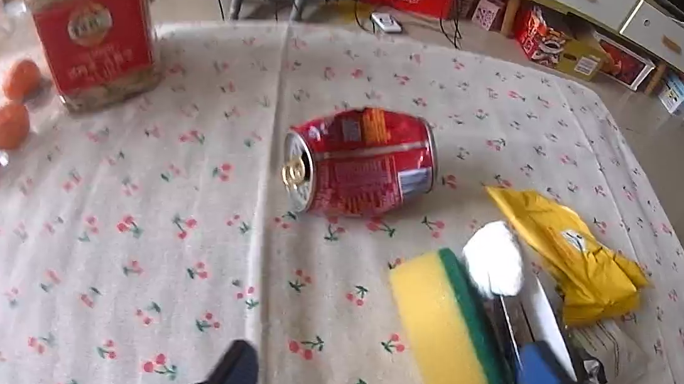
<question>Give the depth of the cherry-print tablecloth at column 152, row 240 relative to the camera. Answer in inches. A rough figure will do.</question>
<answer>I'd estimate 7 in.</answer>
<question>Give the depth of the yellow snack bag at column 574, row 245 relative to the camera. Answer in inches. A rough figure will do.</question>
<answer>I'd estimate 9 in.</answer>
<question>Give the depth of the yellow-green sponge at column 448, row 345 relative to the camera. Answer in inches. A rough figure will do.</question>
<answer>I'd estimate 6 in.</answer>
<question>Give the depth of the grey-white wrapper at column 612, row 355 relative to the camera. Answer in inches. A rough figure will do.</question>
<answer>I'd estimate 8 in.</answer>
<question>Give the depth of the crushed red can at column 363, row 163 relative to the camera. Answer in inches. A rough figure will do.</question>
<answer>I'd estimate 9 in.</answer>
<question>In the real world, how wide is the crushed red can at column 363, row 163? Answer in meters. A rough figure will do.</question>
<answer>About 0.06 m across.</answer>
